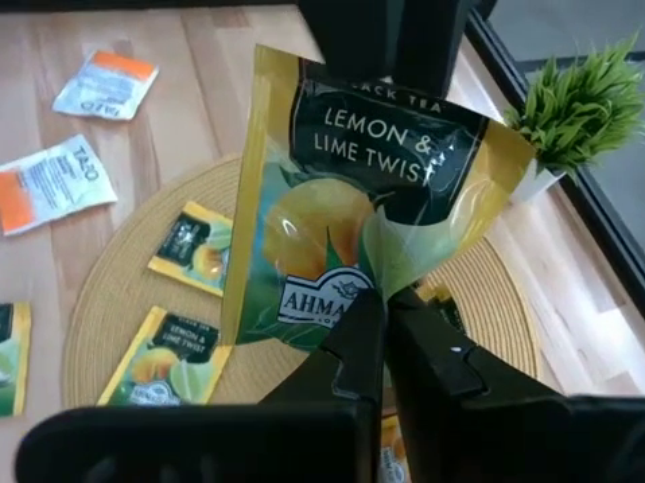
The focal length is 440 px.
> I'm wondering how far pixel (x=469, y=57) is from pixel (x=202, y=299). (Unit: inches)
Best guess: 17.3 inches.
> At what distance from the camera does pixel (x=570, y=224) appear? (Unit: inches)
It's about 17.7 inches away.
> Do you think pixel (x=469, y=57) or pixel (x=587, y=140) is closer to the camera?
Pixel (x=587, y=140) is closest.
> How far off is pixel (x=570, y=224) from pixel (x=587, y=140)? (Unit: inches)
I'd say 4.9 inches.
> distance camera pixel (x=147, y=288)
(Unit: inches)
Estimated at 13.3 inches.
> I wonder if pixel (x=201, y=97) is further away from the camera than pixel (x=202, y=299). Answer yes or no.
yes
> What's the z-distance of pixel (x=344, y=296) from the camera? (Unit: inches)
Around 4.3 inches.
